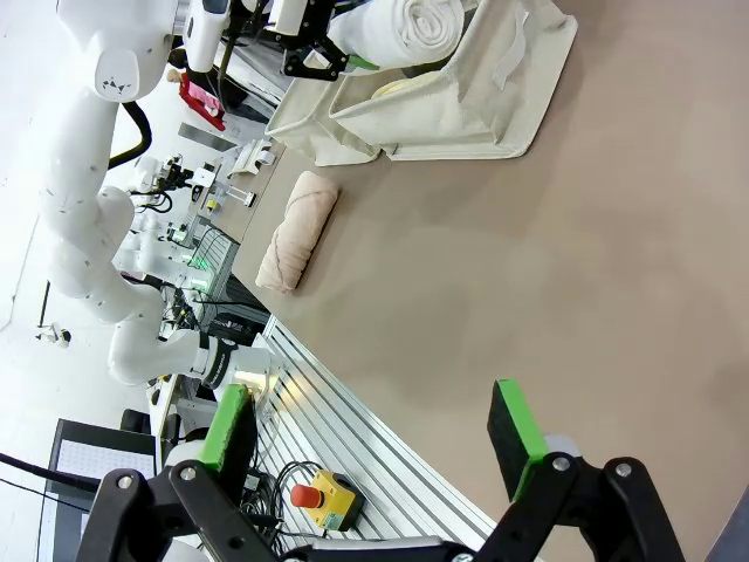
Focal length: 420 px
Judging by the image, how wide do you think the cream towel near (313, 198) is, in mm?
About 73 mm.
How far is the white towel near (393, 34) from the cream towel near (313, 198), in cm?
The distance is about 38.9 cm.
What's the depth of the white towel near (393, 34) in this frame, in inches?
I'd say 12.8 in.
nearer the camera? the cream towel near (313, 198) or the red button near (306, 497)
The red button sits closer.
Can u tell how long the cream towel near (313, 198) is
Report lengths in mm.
It's 207 mm long.
